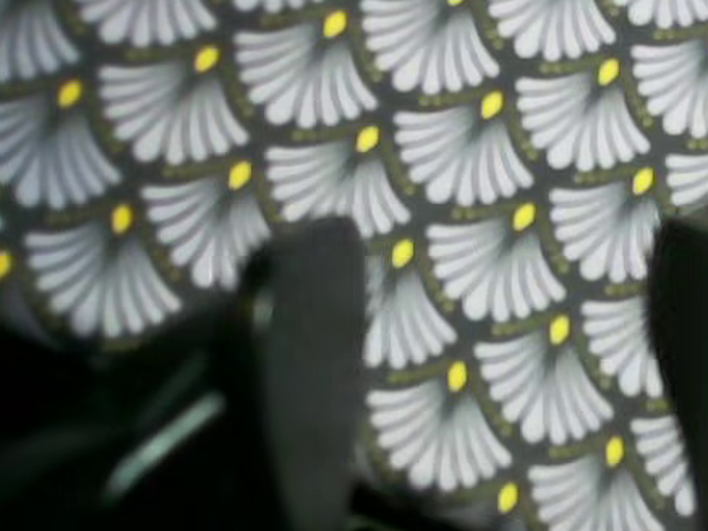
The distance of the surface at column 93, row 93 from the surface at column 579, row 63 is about 0.106 m.
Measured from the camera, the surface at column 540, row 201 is 0.197 m away.
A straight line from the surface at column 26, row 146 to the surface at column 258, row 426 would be 0.137 m long.
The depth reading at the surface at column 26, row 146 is 0.205 m.
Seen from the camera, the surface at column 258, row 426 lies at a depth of 0.088 m.
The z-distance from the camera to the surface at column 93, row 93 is 0.206 m.
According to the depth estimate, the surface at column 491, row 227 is 0.198 m from the camera.
